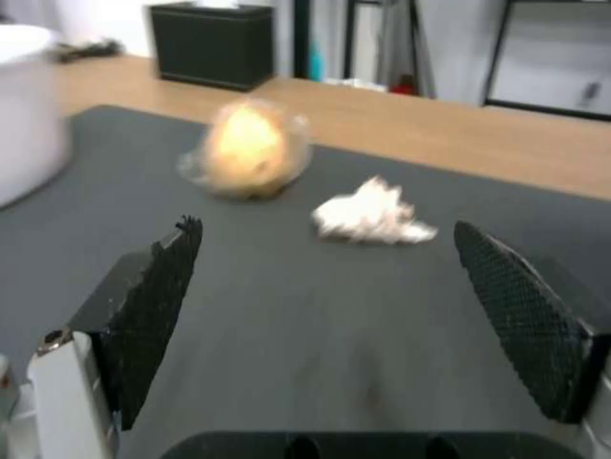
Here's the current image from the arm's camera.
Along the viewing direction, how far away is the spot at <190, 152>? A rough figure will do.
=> I'd estimate 36 centimetres.
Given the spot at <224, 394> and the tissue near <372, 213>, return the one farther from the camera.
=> The tissue near <372, 213> is the more distant one.
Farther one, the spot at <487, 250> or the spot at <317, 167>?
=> Farther: the spot at <317, 167>
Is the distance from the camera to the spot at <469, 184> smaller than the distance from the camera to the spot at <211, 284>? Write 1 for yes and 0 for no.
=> 0
